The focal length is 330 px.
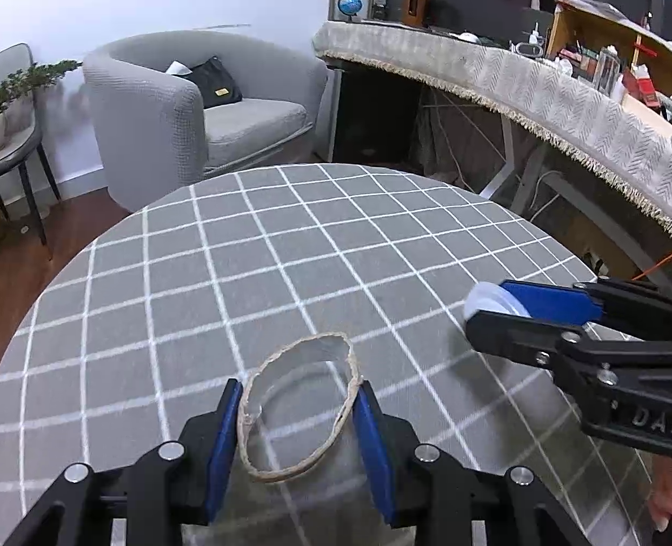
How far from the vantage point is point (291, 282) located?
0.190 metres

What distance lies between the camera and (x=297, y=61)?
992mm

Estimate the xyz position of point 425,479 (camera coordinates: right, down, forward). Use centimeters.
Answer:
(2.3, 4.9, 6.7)

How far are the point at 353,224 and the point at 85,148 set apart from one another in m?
1.477

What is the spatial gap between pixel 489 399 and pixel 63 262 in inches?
48.72

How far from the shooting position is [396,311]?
185 millimetres

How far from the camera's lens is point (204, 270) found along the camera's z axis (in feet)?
0.618

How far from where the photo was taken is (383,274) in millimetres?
206

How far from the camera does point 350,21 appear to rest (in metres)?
1.210

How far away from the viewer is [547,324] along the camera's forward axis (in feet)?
0.350

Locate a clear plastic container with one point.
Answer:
(300, 487)

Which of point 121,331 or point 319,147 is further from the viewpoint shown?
point 319,147

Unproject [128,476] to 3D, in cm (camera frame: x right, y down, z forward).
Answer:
(-5.2, 5.1, 6.0)

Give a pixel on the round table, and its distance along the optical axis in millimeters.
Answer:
(278, 248), 211 millimeters

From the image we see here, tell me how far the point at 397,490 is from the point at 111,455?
117mm

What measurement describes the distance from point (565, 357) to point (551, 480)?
0.081m

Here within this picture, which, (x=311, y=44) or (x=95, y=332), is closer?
(x=95, y=332)

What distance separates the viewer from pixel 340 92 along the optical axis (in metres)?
1.281

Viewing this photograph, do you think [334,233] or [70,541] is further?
[334,233]
